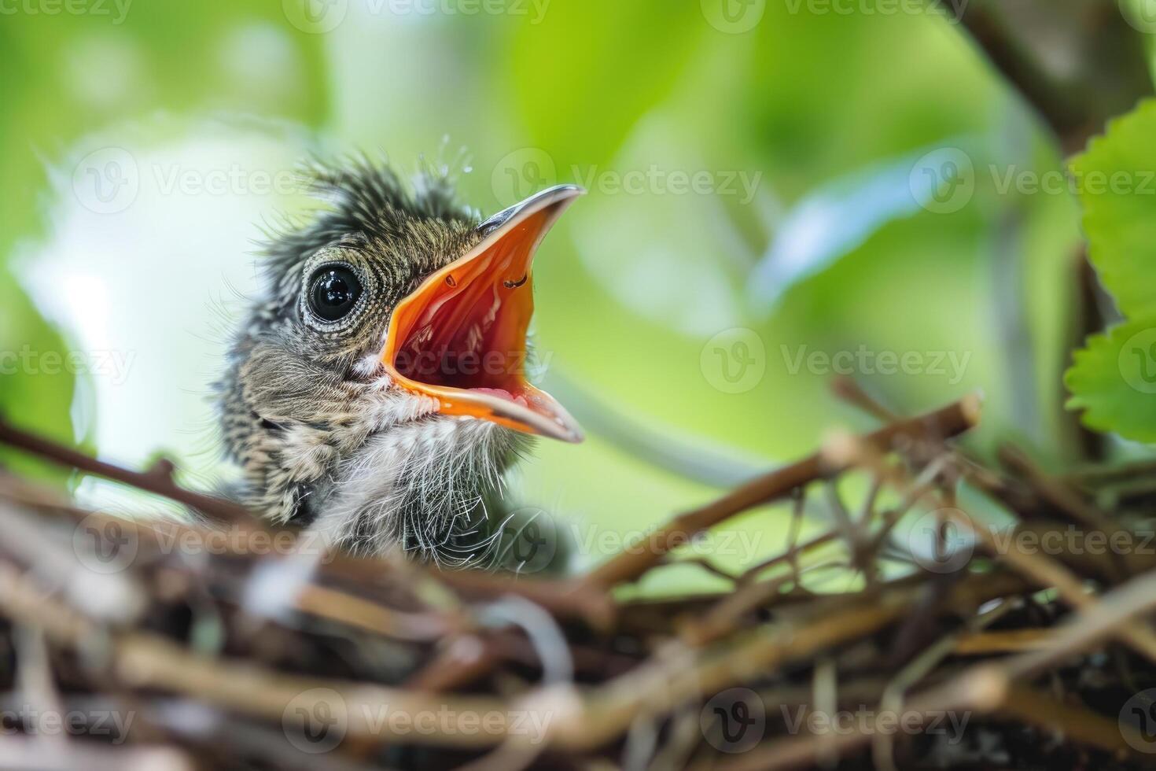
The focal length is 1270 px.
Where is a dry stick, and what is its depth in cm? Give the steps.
Pixel: (774, 488)
Edge pixels: (584, 581), (979, 401)
Apparent span = sqrt((979 - 584)^2 + (581 - 401)^2) = 434 px
Actual span: about 4.7 cm
Distance from the camera = focal length * actual span / apparent span = 1270 * 4.7 / 434 = 13.8 cm
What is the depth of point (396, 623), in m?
0.126
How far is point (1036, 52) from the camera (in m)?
0.178
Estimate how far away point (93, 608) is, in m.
0.118
